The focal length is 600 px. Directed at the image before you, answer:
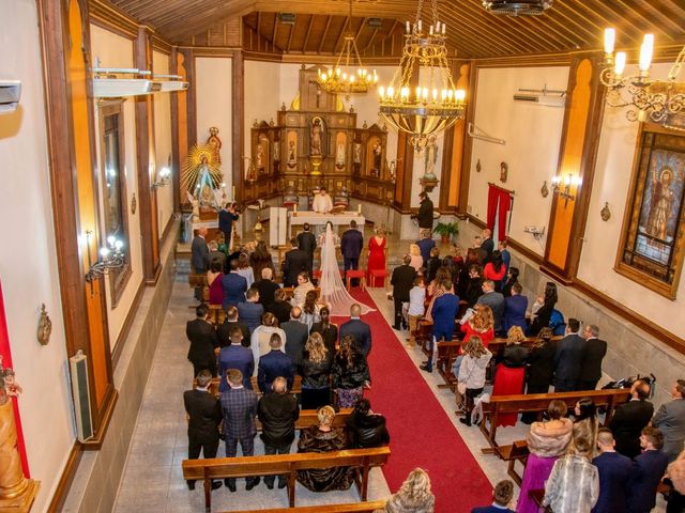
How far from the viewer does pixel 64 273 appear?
509cm

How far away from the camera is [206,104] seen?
1650cm

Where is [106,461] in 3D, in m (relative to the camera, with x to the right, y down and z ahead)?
(-2.44, 2.12, 6.18)

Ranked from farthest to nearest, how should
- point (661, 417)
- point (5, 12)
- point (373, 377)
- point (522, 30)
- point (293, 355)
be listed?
point (522, 30) → point (373, 377) → point (293, 355) → point (661, 417) → point (5, 12)

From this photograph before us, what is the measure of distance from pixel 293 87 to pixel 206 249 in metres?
9.62

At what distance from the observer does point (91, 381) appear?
560 cm

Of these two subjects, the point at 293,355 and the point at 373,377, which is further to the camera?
the point at 373,377

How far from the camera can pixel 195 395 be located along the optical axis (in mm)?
6488

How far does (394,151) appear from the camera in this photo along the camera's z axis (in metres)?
18.9

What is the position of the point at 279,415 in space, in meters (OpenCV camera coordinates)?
(-0.69, 1.76, 6.61)

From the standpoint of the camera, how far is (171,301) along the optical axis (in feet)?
41.5

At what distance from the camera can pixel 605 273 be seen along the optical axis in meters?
10.5

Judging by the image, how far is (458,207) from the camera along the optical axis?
17578mm

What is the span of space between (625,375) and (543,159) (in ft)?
16.9

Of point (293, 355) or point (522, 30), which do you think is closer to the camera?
point (293, 355)

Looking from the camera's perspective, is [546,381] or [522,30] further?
[522,30]

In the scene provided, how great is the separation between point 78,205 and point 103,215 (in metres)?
1.72

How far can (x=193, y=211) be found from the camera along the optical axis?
50.0 feet

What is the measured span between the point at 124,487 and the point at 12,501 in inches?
184

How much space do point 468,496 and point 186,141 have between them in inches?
496

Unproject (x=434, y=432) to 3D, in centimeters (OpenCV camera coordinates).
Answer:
(127, 244, 830)

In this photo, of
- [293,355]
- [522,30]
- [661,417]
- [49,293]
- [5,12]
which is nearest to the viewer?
[5,12]

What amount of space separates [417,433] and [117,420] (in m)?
3.94
